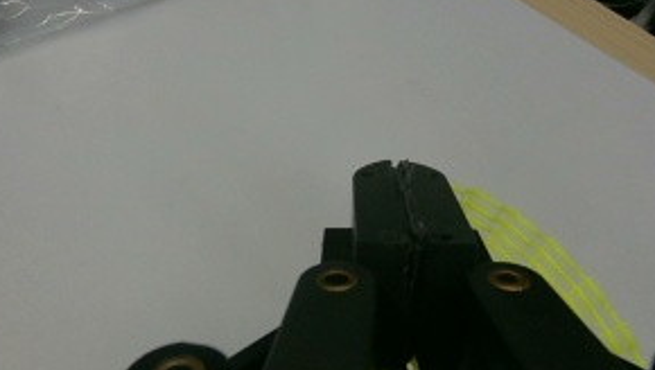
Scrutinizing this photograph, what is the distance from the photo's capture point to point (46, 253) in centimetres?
20.7

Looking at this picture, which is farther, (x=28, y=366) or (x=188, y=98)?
(x=188, y=98)

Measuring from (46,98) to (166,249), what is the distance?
0.110 metres

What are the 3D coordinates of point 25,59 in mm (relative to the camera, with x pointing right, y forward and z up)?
(-160, 267, 67)

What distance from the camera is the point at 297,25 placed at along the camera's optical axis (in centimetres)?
30.6

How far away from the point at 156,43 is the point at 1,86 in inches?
3.15

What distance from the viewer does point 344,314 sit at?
0.066 metres

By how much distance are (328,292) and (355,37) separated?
260 mm

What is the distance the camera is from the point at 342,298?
6.9cm

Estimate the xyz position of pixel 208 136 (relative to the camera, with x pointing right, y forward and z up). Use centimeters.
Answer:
(-5.9, 25.0, 2.5)

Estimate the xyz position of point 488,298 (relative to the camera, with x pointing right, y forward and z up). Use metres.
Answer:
(0.023, 0.069, -0.016)

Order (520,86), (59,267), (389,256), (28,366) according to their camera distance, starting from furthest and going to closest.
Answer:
1. (520,86)
2. (59,267)
3. (28,366)
4. (389,256)

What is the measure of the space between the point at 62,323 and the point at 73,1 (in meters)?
0.200

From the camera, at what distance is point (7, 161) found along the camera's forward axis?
0.230 m

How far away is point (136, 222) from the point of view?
0.719 ft

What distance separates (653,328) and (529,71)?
166 millimetres

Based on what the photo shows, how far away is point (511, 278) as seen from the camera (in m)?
0.075

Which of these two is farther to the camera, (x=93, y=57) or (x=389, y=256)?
(x=93, y=57)

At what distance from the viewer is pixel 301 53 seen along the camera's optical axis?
29.2cm

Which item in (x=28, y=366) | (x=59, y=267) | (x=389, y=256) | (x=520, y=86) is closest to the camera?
(x=389, y=256)

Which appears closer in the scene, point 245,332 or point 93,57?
point 245,332

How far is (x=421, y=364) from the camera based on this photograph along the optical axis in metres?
0.083

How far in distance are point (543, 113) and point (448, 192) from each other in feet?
0.716
